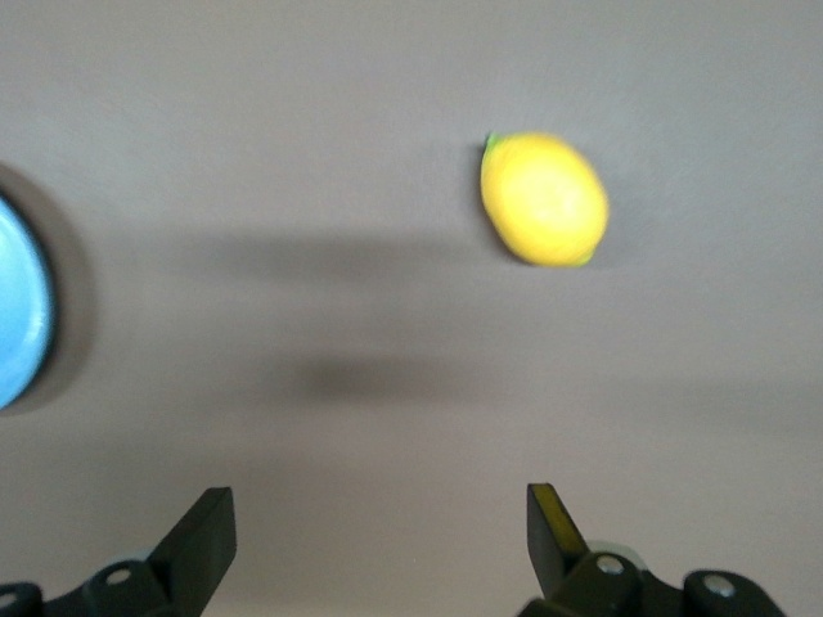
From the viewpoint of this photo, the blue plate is 344 mm away.
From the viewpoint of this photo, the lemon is 259 mm away.
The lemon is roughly 66 mm across.
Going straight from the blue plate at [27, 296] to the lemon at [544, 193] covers 352 mm.
